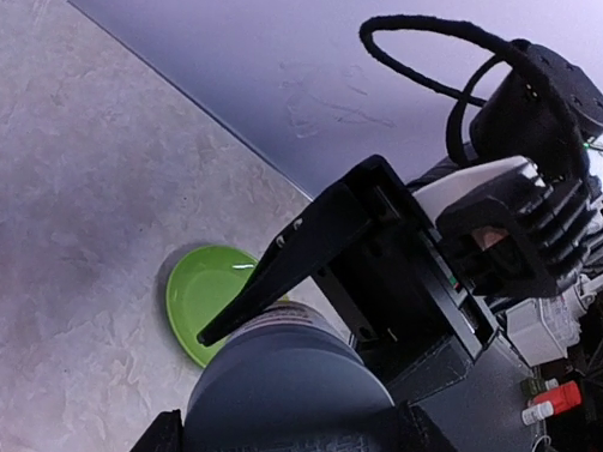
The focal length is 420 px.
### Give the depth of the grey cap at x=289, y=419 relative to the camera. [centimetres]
8.6 centimetres

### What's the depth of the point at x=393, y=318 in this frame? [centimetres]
18.3 centimetres

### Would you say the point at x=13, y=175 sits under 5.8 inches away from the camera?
No

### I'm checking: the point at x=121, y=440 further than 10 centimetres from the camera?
Yes

